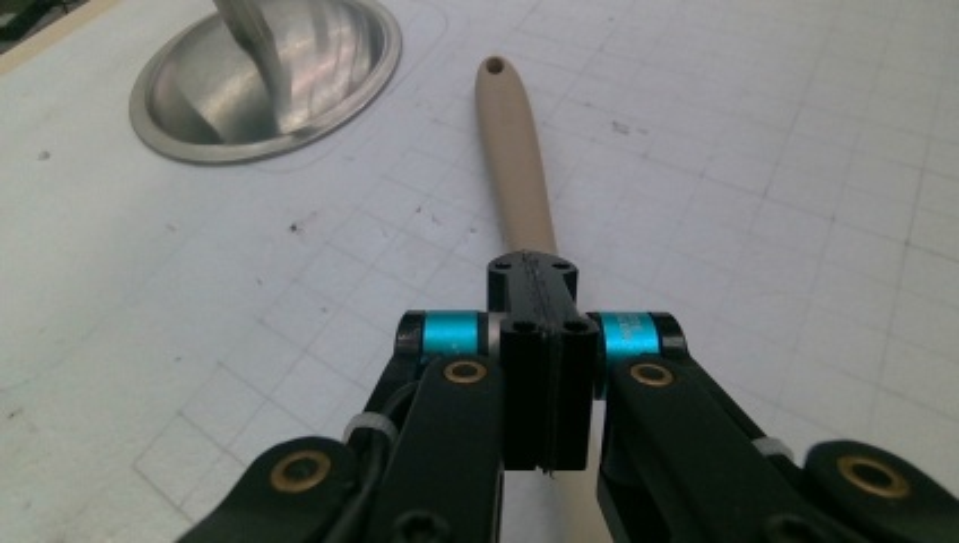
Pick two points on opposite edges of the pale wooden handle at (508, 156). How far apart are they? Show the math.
Actual size ~ 2.1 cm
Endpoints: (487, 161), (539, 151)
Size in the image = sqrt((539 - 487)**2 + (161 - 151)**2) = 53 px
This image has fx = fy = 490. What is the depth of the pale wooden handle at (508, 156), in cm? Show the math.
Depth = focal length * actual size / size in the image = 490 * 2.1 / 53 = 19.4 cm
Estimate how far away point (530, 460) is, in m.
0.08
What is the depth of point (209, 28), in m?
0.28
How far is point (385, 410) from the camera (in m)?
0.07
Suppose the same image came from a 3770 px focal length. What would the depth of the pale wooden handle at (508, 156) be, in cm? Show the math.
Depth = focal length * actual size / size in the image = 3770 * 2.1 / 53 = 149.4 cm
